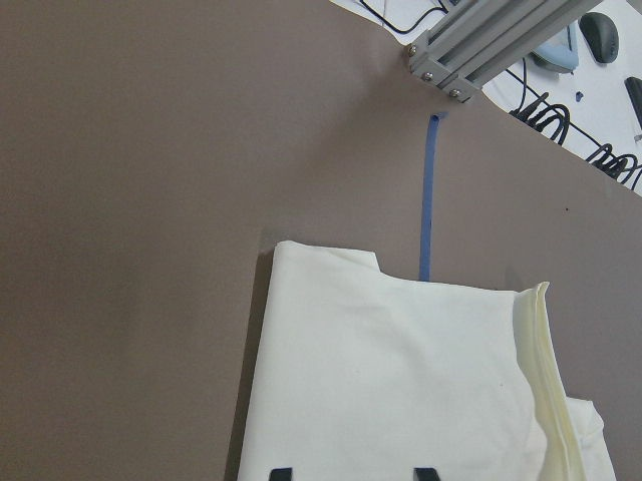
Is the camera closer to the spot at pixel [415, 247] than to the spot at pixel [4, 356]? Return a boolean. -> False
In three-dimensional space, how far apart are the spot at pixel [343, 170] and the spot at pixel [180, 343]? Reply in plain English. -> Measured in 3D, the distance from the spot at pixel [343, 170] to the spot at pixel [180, 343] is 167 mm.
The spot at pixel [343, 170] or the spot at pixel [118, 297], which one's closer? Reply in plain English. -> Between the spot at pixel [343, 170] and the spot at pixel [118, 297], the nearer to the camera turns out to be the spot at pixel [118, 297].
From this vantage point, how far off is the spot at pixel [221, 458]? Reply in plain English. -> From the viewpoint of this photo, the spot at pixel [221, 458] is 239 mm away.
I'd like the distance from the camera to the spot at pixel [291, 163]. Reply in plain English. -> In camera coordinates, the spot at pixel [291, 163] has a depth of 316 mm.
The spot at pixel [180, 343] is how far from the camera? Reply in plain English. -> The camera is separated from the spot at pixel [180, 343] by 245 mm.
